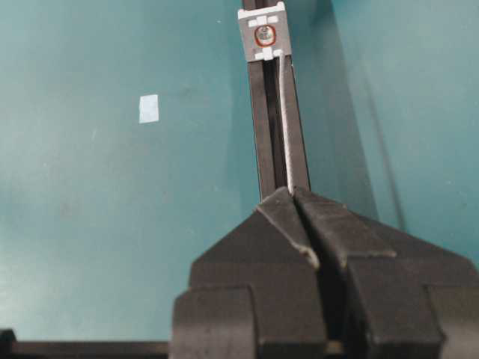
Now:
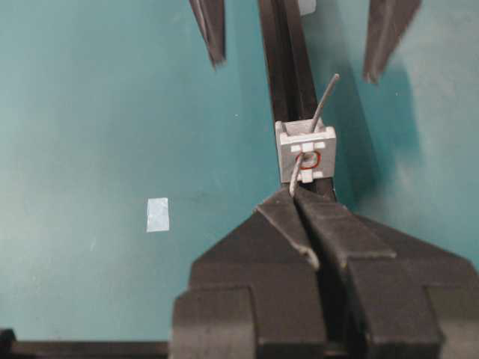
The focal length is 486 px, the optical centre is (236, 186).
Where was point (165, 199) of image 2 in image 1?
[155, 95]
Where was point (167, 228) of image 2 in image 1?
[157, 119]
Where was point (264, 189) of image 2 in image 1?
[242, 82]
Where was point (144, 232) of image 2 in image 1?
[136, 124]
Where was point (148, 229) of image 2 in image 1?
[140, 121]
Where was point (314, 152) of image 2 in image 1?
[269, 26]
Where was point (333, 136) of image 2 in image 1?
[283, 9]
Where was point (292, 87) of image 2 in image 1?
out of view
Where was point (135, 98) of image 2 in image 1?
[129, 13]
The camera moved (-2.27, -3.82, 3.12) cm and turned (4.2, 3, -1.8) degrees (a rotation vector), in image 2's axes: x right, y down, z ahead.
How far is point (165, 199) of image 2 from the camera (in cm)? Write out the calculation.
Same point in image 1: (155, 95)
Lens distortion: small
With the camera's turn undone = (155, 95) rotated by (-4.2, -3, 1.8) degrees = (132, 128)
Parallax in y = 128 − 199 = -71 px
Pixels from centre = 128 − 186 = -58 px
Depth = (focal length × move down − pixels from centre × move ahead) / parallax = (486 × (-3.82) − (-58) × 3.12) / (-71) = (-1856.52 − (-180.96)) / (-71) = -1675.56 / (-71) = 23.6 cm
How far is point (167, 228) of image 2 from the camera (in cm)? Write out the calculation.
Same point in image 1: (157, 119)
Lens distortion: small
With the camera's turn undone = (157, 119) rotated by (-4.2, -3, 1.8) degrees = (133, 152)
Parallax in y = 152 − 228 = -76 px
Pixels from centre = 152 − 186 = -34 px
Depth = (focal length × move down − pixels from centre × move ahead) / parallax = (486 × (-3.82) − (-34) × 3.12) / (-76) = (-1856.52 − (-106.08)) / (-76) = -1750.44 / (-76) = 23.0 cm
